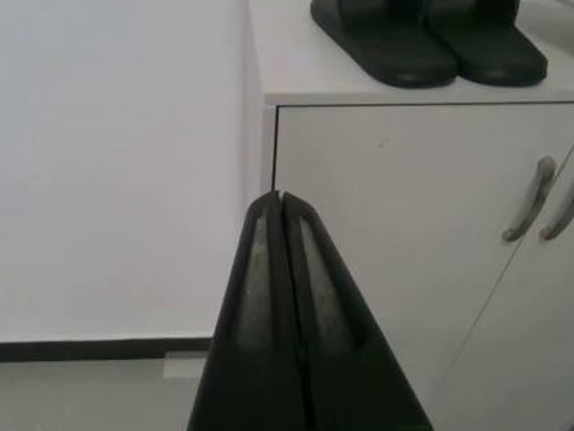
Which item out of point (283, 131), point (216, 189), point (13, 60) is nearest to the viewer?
point (283, 131)

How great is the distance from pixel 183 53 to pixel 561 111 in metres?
0.445

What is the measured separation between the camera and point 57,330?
0.947 metres

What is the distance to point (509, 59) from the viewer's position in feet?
1.283

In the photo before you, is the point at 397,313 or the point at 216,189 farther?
the point at 216,189

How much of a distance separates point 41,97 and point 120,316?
0.493 metres

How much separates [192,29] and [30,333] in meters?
0.738

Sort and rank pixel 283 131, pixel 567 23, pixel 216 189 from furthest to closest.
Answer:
pixel 216 189 > pixel 567 23 > pixel 283 131

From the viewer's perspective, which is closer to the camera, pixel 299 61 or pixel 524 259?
pixel 299 61

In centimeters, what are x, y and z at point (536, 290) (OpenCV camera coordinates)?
(28.2, 8.7, 55.5)

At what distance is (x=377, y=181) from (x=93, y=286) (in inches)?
26.45

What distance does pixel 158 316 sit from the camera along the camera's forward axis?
956mm

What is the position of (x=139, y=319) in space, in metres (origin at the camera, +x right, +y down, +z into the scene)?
(-0.314, 0.221, 0.956)

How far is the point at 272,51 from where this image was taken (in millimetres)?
409

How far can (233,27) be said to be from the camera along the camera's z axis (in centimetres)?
61.1

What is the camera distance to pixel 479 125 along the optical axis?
1.304 feet

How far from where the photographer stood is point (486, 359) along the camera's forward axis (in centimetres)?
64.3

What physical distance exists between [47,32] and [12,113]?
13.8 centimetres

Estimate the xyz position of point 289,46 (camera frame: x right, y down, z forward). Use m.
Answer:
(0.000, -0.150, 0.420)

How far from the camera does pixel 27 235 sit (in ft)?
2.554

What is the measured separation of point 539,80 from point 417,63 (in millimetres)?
101

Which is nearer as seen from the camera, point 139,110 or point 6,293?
point 139,110

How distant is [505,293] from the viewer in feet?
1.810
